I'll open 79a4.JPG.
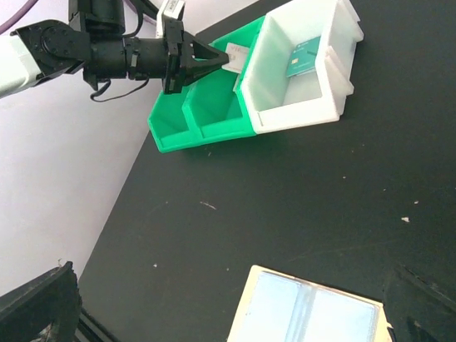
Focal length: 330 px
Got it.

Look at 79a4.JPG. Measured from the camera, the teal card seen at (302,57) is 47.7 cm away.
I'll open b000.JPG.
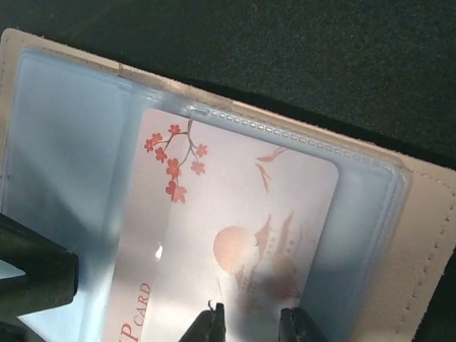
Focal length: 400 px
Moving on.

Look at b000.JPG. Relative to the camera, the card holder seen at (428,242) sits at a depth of 8.0 cm.
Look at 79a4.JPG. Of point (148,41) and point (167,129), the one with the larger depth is point (167,129).
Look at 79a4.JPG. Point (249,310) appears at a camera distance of 35.1 cm.
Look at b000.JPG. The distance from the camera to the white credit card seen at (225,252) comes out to 10.1 cm.
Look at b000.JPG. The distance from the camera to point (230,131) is 10.1 cm.
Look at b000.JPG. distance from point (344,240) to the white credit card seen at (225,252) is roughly 3.0 cm
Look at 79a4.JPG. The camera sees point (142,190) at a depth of 66.3 cm.
